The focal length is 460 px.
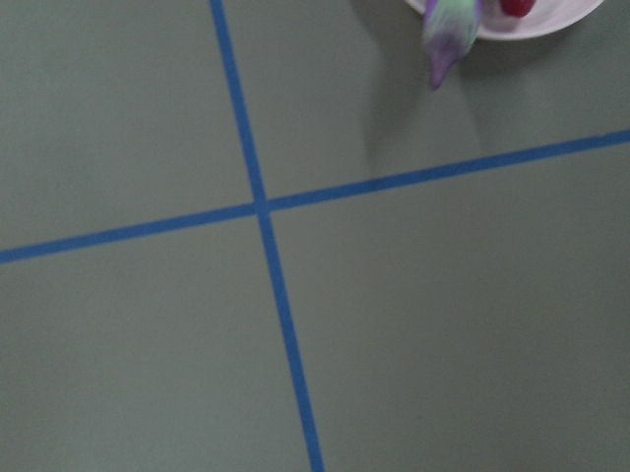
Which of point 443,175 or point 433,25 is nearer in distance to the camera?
point 433,25

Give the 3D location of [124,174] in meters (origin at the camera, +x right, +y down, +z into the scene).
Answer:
(-0.143, -0.048, 0.344)

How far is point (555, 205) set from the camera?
0.34m

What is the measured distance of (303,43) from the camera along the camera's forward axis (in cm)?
34.6

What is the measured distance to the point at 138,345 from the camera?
0.34 m

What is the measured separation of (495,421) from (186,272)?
25.8 centimetres

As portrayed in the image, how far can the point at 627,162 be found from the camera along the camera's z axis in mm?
346

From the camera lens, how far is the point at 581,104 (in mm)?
347

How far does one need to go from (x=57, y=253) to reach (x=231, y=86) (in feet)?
0.60

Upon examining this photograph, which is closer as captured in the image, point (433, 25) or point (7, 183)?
point (433, 25)

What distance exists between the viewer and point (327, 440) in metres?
0.34

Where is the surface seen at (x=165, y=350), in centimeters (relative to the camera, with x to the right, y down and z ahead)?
(-11.2, 8.4, 34.2)

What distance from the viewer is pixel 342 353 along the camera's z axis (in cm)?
34.3

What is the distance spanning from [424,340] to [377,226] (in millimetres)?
93

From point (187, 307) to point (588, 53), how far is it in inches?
14.19

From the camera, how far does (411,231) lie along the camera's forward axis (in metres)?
0.34

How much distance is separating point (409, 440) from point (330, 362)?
8.4 cm

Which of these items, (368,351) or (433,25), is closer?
(433,25)

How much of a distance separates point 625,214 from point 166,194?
34.7 centimetres

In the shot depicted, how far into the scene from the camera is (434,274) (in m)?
0.34

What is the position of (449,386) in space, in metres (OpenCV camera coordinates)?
(0.101, 0.112, 0.343)
